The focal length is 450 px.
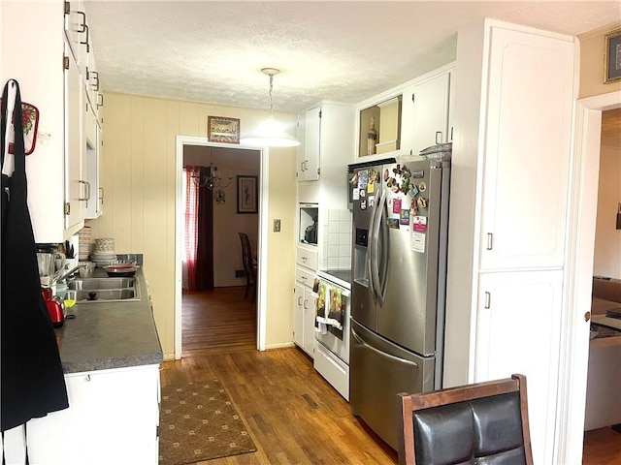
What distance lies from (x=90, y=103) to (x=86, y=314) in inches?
42.1

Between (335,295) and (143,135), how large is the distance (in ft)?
7.09

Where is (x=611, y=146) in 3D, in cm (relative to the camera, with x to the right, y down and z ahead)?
(346, -99, 517)

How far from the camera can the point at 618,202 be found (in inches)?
208

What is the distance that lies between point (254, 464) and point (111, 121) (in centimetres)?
290

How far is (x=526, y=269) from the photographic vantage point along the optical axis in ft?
7.41

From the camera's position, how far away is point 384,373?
8.74 ft

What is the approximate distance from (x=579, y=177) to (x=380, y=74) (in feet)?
4.51

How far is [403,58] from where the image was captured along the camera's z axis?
2.64 metres

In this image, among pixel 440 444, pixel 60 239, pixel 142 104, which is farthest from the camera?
pixel 142 104

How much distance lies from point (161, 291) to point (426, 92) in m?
2.77

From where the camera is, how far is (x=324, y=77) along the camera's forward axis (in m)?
3.08

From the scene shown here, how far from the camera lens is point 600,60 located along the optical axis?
2.17 m

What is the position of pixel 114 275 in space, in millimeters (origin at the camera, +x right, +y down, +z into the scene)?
(-1438, 318, 3312)

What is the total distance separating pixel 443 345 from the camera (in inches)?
93.6

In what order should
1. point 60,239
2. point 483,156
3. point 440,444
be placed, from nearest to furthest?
point 440,444 < point 60,239 < point 483,156

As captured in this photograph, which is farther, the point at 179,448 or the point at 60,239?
the point at 179,448

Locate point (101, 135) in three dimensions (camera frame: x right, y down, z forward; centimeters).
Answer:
(-163, -76, 352)

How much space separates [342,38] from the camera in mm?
2334

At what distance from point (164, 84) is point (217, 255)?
14.7 ft

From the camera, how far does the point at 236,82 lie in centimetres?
328

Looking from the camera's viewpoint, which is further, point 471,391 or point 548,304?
point 548,304

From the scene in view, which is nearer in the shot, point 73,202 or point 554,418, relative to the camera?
point 73,202
